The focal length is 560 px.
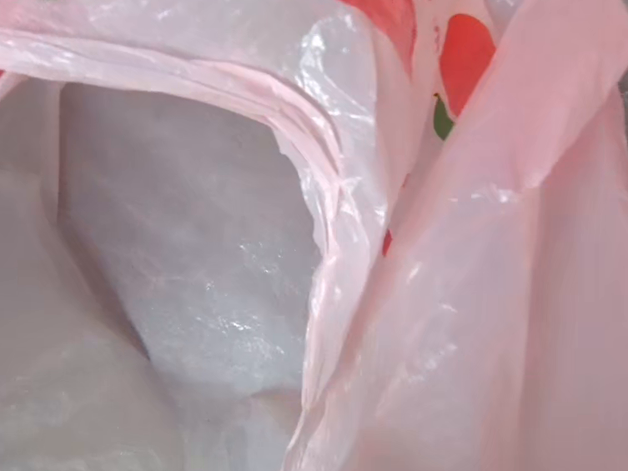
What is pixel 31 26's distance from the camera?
156 millimetres

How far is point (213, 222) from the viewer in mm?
308

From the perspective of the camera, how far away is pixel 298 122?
157 mm

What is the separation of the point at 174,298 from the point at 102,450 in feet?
0.24

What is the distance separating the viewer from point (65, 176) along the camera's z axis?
0.32m

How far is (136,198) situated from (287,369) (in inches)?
4.70

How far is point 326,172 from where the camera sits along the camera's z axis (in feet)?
0.52

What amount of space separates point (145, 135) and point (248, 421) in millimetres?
158

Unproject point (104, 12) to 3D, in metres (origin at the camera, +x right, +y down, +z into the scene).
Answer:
(-0.056, -0.057, 0.157)

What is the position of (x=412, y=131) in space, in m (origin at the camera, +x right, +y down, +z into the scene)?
(0.031, -0.031, 0.173)

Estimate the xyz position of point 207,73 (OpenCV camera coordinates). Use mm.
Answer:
(-29, -42, 156)

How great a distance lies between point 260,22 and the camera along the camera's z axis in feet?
0.52

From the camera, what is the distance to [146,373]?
0.28 meters

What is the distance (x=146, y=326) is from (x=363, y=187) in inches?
6.82

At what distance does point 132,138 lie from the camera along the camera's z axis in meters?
0.32

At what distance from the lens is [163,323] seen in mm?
291

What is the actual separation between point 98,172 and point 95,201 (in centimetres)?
1.6
